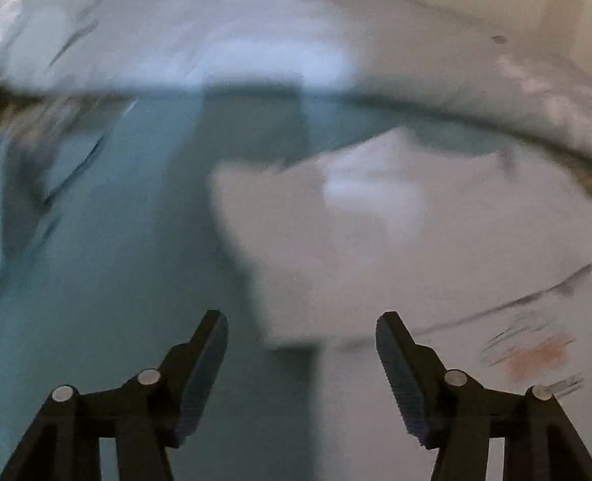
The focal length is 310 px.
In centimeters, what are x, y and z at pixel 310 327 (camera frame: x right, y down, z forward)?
(0.8, 5.0, 17.4)

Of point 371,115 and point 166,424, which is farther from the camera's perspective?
point 371,115

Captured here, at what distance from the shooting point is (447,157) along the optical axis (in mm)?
287

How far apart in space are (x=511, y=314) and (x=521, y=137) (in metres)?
0.28

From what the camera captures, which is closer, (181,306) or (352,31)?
(181,306)

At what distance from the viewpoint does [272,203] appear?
0.763ft

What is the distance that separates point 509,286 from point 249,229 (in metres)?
0.20

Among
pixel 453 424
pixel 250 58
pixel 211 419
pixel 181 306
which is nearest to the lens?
pixel 453 424

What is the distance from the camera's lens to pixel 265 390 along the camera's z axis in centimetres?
15.3

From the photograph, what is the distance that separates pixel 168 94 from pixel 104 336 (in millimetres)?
293

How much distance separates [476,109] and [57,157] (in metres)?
0.47

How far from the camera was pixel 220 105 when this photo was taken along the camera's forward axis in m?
0.32

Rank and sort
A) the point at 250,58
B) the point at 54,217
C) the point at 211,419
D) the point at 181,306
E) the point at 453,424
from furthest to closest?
the point at 250,58, the point at 54,217, the point at 181,306, the point at 211,419, the point at 453,424

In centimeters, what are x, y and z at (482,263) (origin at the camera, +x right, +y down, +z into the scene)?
(13.8, 1.8, 20.0)

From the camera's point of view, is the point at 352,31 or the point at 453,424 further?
the point at 352,31

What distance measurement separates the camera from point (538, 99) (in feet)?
0.99

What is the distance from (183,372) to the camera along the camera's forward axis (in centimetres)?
7.9

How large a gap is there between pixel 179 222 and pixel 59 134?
24.2cm

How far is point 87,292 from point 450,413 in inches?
8.43

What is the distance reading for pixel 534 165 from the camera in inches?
11.07

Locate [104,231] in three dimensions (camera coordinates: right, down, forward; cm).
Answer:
(-14.7, -0.6, 20.8)

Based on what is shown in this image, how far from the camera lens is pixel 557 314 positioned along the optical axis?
0.17 metres

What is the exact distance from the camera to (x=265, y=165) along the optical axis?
26.0 centimetres
